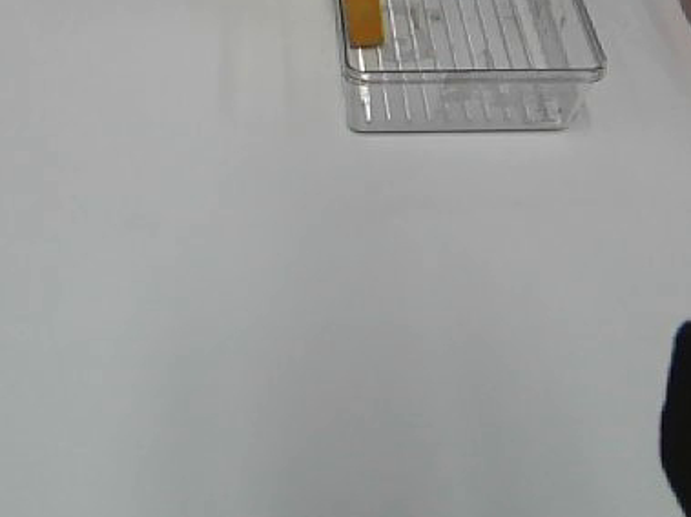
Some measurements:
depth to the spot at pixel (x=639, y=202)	47 cm
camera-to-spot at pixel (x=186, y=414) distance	38 cm
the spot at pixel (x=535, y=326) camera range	42 cm
